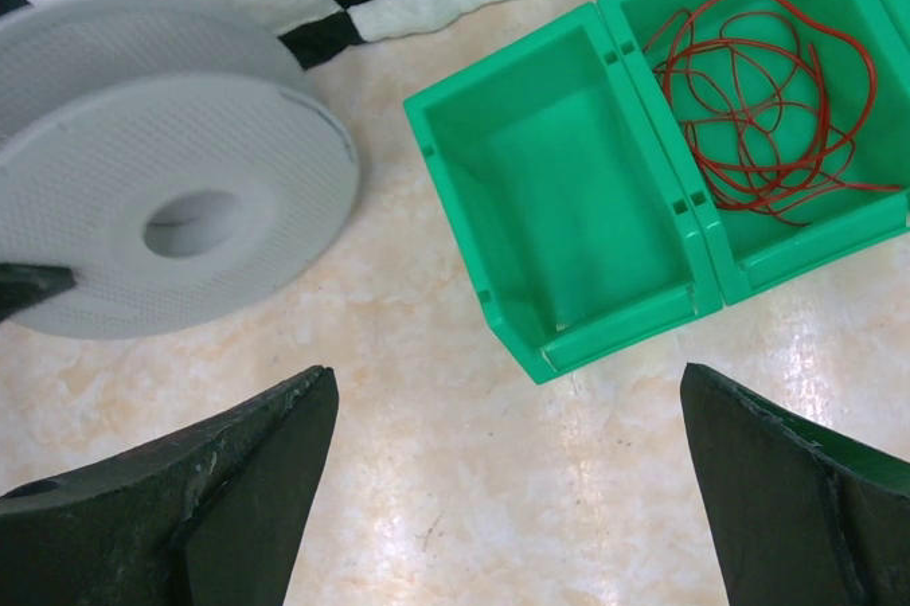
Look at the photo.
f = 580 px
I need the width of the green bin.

about 11.9 cm

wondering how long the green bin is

about 18.2 cm

